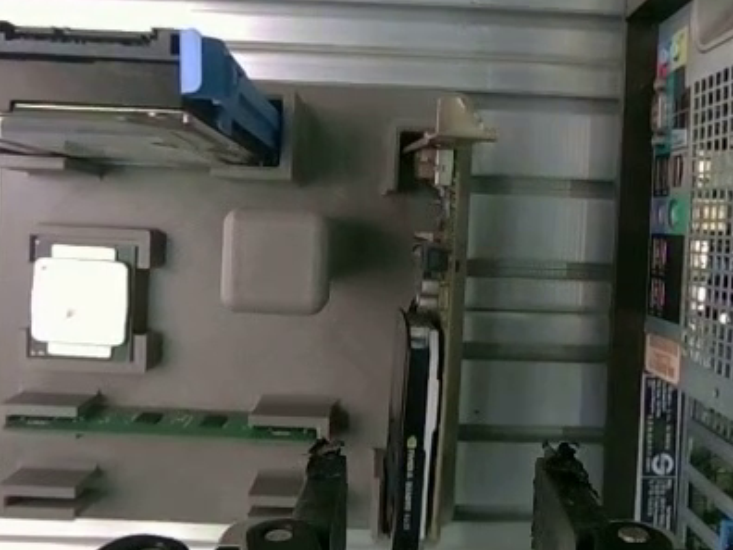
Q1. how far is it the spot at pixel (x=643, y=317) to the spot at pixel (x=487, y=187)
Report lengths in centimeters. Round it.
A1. It's about 9 centimeters.

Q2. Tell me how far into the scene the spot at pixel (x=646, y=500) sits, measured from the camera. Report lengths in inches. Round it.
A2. The camera is 13 inches from the spot at pixel (x=646, y=500).

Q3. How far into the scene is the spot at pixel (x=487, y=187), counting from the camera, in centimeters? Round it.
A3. Close to 35 centimeters.

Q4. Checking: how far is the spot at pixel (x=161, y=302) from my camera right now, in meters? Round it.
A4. Depth: 0.35 meters.

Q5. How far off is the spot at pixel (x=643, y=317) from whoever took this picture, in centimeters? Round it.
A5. Roughly 33 centimeters.

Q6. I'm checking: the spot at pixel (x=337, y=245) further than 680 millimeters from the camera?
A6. No

